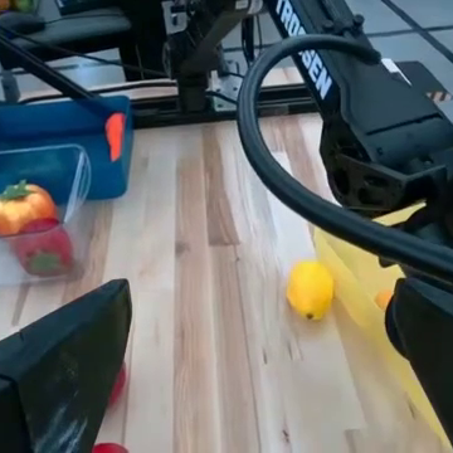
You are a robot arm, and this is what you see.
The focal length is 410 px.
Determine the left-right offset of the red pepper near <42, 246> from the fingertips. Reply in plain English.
Looks like 21.1 cm left.
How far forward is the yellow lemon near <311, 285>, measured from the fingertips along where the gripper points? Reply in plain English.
Around 28.2 cm to go.
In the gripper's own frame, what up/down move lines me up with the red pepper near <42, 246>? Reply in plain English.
It's 11.5 cm down in the gripper's frame.
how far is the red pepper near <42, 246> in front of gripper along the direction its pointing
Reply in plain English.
31.0 cm forward.
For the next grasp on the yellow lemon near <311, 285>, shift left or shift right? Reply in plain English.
Right!
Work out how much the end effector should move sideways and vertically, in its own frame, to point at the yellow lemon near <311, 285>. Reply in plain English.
Shift 7.7 cm right and 14.7 cm down.
